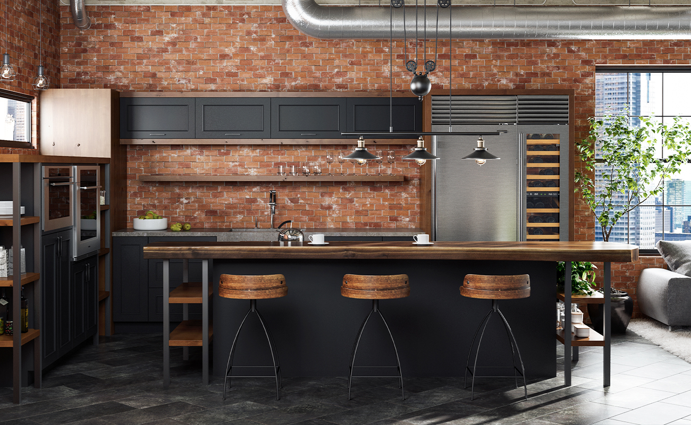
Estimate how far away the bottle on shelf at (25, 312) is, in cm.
439.8
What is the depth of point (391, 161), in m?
7.06
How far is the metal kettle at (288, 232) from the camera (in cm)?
485.7
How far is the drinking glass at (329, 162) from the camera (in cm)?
699.6
